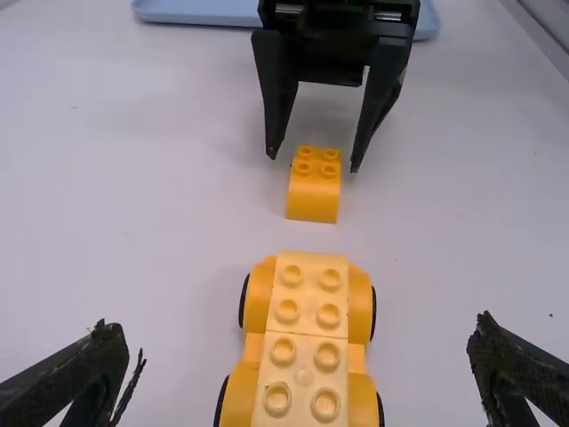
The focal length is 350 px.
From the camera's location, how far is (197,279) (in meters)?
0.19

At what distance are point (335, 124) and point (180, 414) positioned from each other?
0.23 metres

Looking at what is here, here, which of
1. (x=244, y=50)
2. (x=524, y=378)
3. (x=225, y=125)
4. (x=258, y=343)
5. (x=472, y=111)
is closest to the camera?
(x=524, y=378)

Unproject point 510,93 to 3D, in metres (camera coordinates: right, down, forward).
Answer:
(0.215, -0.121, 0.337)

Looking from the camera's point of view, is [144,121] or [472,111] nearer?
[144,121]

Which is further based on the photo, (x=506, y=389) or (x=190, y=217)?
(x=190, y=217)

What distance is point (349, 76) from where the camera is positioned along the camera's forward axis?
0.844 feet

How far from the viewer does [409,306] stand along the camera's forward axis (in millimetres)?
183

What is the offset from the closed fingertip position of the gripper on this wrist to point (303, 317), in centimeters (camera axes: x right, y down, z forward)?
(0.4, 0.5, 4.1)

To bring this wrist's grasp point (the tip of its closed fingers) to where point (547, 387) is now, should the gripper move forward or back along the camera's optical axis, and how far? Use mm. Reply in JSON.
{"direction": "back", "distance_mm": 28}

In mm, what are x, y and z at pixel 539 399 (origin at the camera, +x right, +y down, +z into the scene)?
(49, 37, 69)

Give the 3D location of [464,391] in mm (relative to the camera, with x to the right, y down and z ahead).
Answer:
(78, 79, 156)

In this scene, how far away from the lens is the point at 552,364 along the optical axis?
6.8 centimetres

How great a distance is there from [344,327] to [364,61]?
18.5 centimetres

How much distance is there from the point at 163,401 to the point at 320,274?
88 mm

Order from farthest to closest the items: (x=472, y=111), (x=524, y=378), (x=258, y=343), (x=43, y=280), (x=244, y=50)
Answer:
(x=244, y=50) > (x=472, y=111) > (x=43, y=280) > (x=258, y=343) > (x=524, y=378)

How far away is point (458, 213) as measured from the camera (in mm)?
229

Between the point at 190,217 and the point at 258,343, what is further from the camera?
the point at 190,217

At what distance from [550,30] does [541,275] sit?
1.241 feet

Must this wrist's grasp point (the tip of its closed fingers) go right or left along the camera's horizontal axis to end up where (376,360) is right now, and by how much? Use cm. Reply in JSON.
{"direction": "right", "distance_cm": 4.0}

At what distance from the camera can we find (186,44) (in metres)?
0.39

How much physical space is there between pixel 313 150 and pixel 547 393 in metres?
0.18

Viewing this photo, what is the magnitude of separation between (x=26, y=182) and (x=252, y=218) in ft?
0.53

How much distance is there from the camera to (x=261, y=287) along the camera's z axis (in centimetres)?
15.3

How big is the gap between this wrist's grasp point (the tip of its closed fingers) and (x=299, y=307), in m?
0.04

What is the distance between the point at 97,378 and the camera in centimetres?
8.1

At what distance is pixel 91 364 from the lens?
7.9 centimetres
